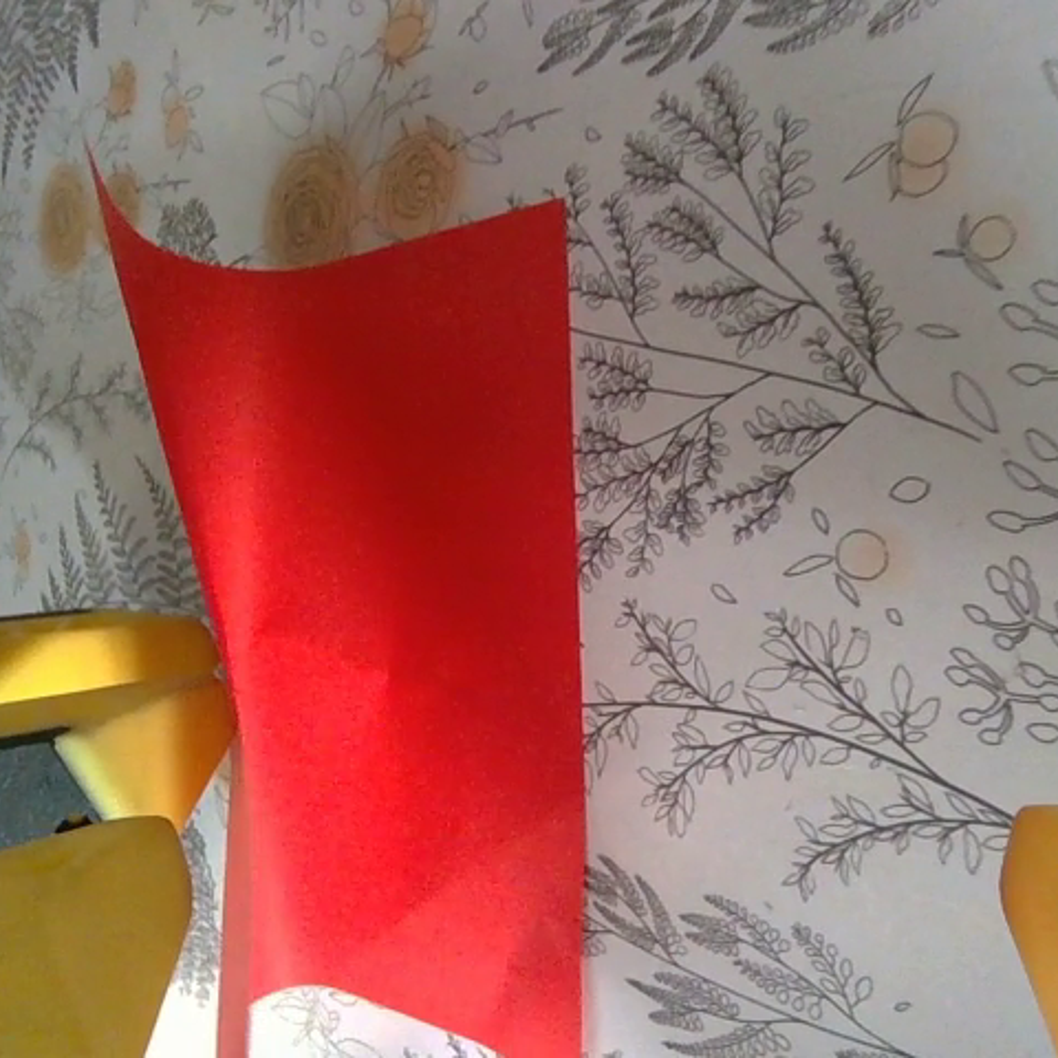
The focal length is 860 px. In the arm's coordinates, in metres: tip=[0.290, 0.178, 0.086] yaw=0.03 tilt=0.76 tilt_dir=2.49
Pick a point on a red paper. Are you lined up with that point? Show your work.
Red paper: pixel (362, 413)
Where the gripper would land if it went straight down: (839, 726)
Error right in the picture ≈ -0.112 m
Error up in the picture ≈ 0.066 m
Picture right, in the arm's axes = (cos(yaw), sin(yaw)) = (cos(0.03), sin(0.03)) = (1.000, 0.030)
Picture up, in the arm's axes = (-sin(yaw), cos(yaw)) = (-0.030, 1.000)
Move = error right * picture right + error up * picture up = -0.112 * (1.000, 0.030) + 0.066 * (-0.030, 1.000) = (-0.114, 0.063) m
Goal = tip + move = (0.290, 0.178) + (-0.114, 0.063) = (0.176, 0.241) m
Distance to move = sqrt((-0.114)^2 + 0.063^2) = 0.130 m
Lined up (within 0.02 m)? 0.130 >= 0.02, so no
